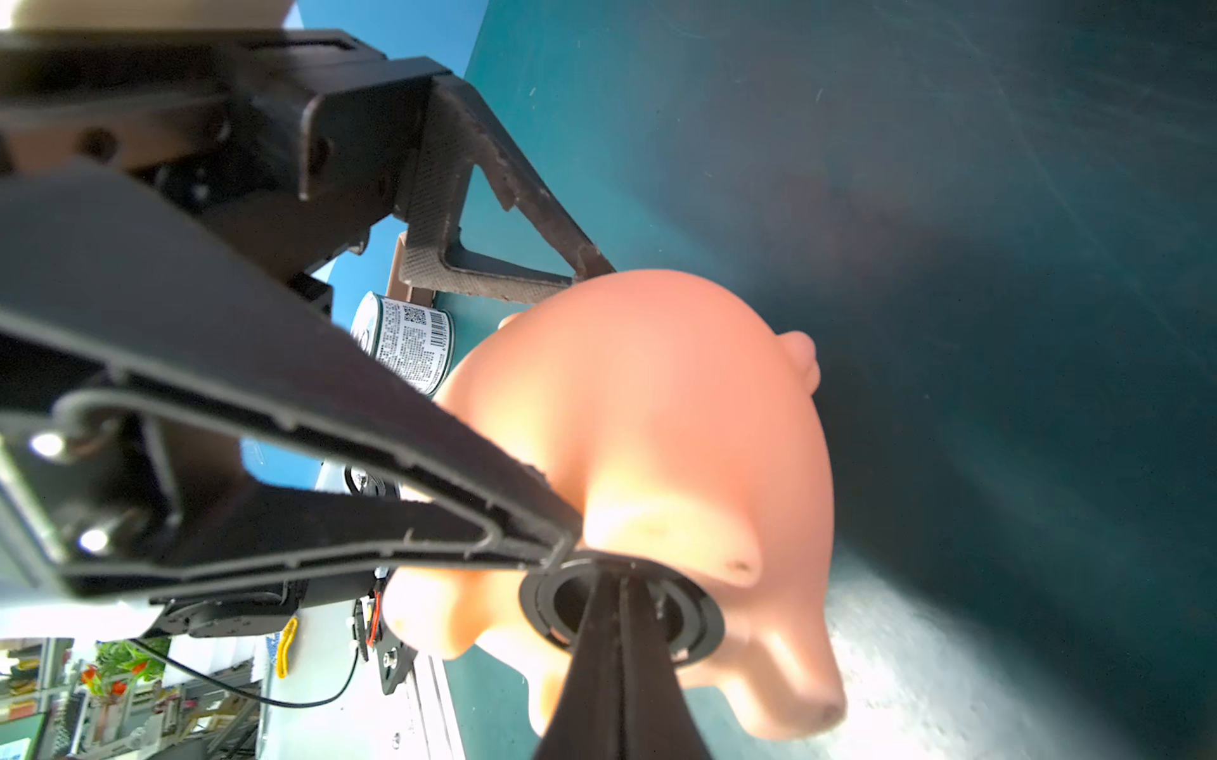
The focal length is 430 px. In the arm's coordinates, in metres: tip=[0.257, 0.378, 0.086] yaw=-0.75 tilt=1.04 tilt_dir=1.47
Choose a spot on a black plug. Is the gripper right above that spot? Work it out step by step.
Black plug: at (690, 619)
Where the gripper would land: (608, 605)
Offset right in the picture ≈ 0.016 m
Offset up in the picture ≈ -0.001 m
Picture right, in the arm's axes = (cos(yaw), sin(yaw)) = (cos(-0.75), sin(-0.75)) = (0.732, -0.682)
Picture up, in the arm's axes = (-sin(yaw), cos(yaw)) = (0.682, 0.732)
Move = offset right × picture right + offset up × picture up = 0.016 × (0.732, -0.682) + (-0.001) × (0.682, 0.732) = (0.011, -0.012) m
Target = tip + move = (0.257, 0.378) + (0.011, -0.012) = (0.268, 0.366) m
Length of the move = √(0.011² + (-0.012)²) = 0.016 m
Lined up (within 0.02 m)? 0.016 < 0.02, so yes
